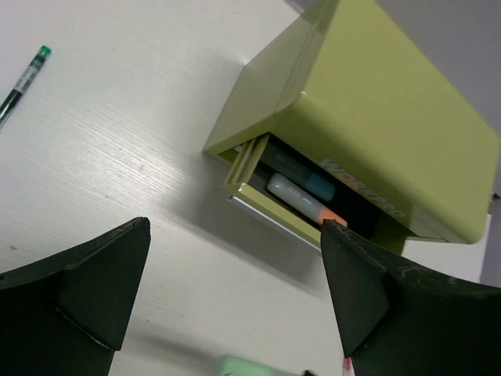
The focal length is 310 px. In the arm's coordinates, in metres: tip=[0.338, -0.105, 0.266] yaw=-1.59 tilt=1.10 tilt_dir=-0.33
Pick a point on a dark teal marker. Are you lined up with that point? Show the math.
Dark teal marker: at (34, 68)
Spot straight below the gripper: (133, 227)
Offset right in the image ≈ -0.110 m
Offset up in the image ≈ 0.167 m
Image right, in the arm's axes = (cos(yaw), sin(yaw)) = (cos(-1.59), sin(-1.59)) = (-0.019, -1.000)
Image up, in the arm's axes = (-sin(yaw), cos(yaw)) = (1.000, -0.019)
Move = offset right × image right + offset up × image up = -0.110 × (-0.019, -1.000) + 0.167 × (1.000, -0.019) = (0.169, 0.107) m
New position = tip + move = (0.338, -0.105) + (0.169, 0.107) = (0.507, 0.002) m
Distance to move = √(0.169² + 0.107²) = 0.200 m
Lined up (within 0.02 m)? 0.200 ≥ 0.02, so no
